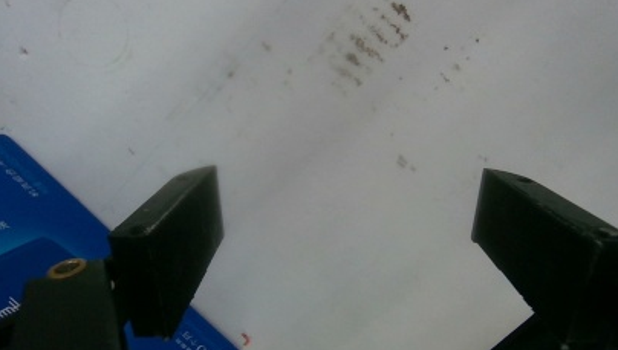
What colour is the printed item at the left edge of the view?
Blue
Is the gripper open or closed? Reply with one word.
Open
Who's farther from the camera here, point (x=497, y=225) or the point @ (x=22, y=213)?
the point @ (x=22, y=213)
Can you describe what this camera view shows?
Two dark gripper fingers reach in from the lower left and lower right over a pale, mostly bare surface. A flat blue item with light printing lies at the lower left, partly hidden by a finger. The surface has brown smudges near the top and a small red mark near the bottom.
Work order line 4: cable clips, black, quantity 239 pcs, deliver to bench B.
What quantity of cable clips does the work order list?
239 pcs
